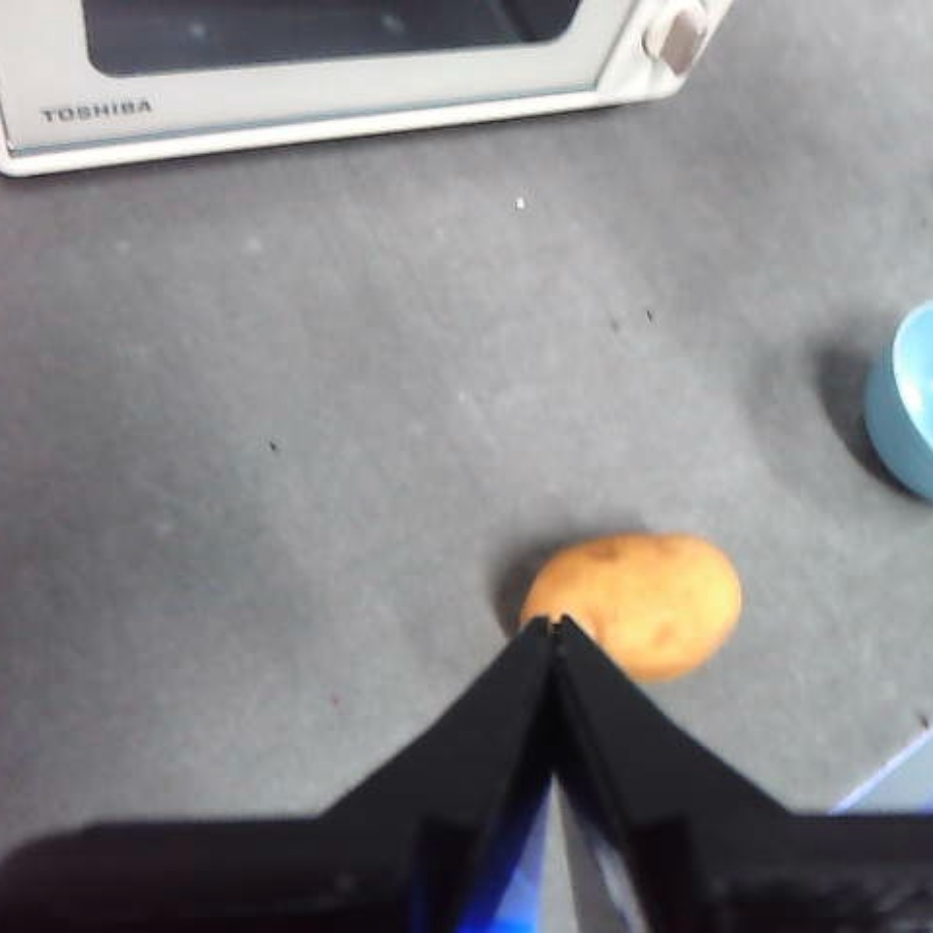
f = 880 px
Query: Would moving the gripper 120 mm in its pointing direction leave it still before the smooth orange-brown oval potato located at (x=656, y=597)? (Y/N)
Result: Y
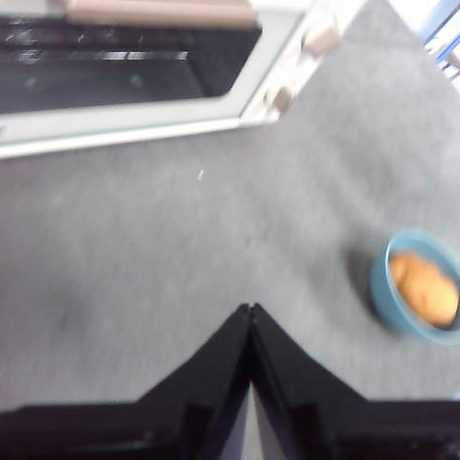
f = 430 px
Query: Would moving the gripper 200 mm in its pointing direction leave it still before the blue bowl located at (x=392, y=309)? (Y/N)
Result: Y
